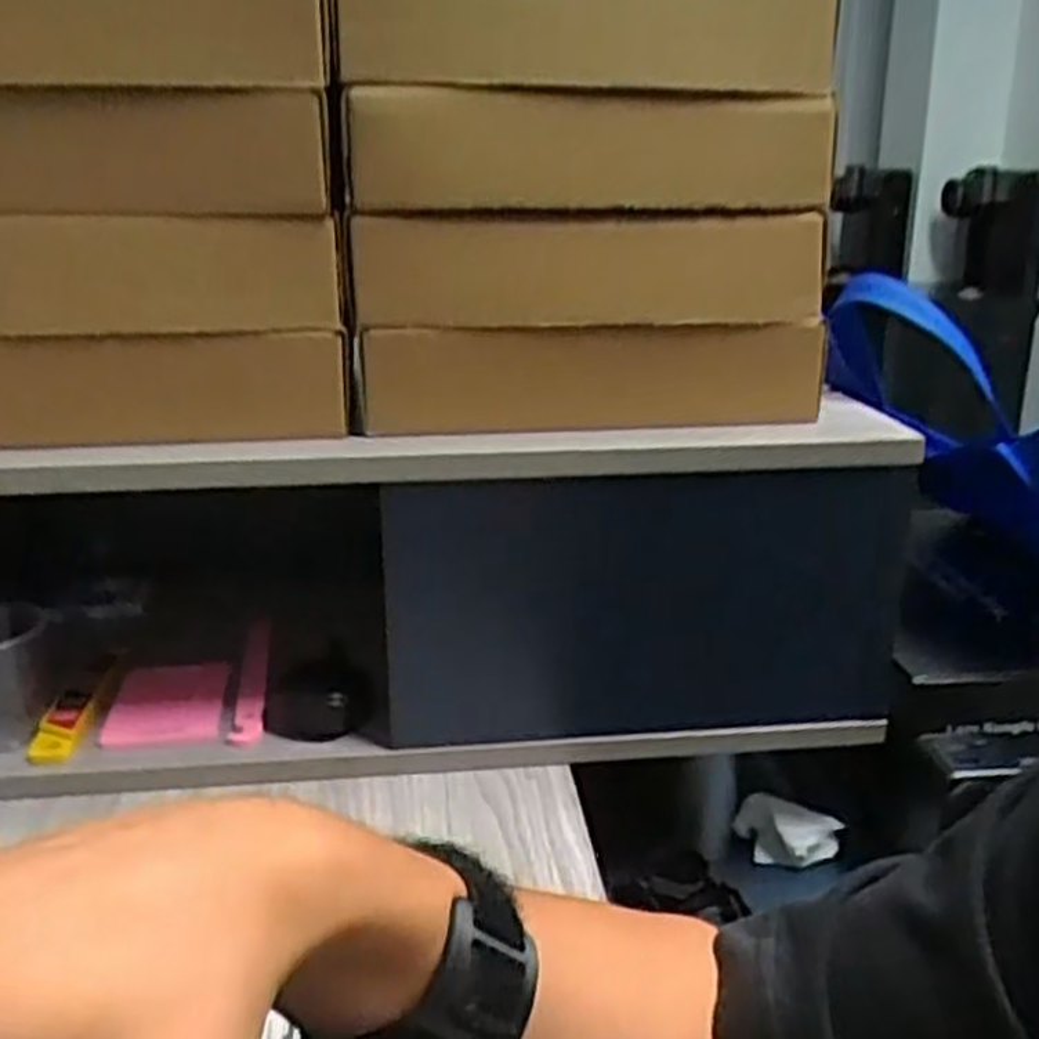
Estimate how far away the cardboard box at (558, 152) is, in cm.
56.5
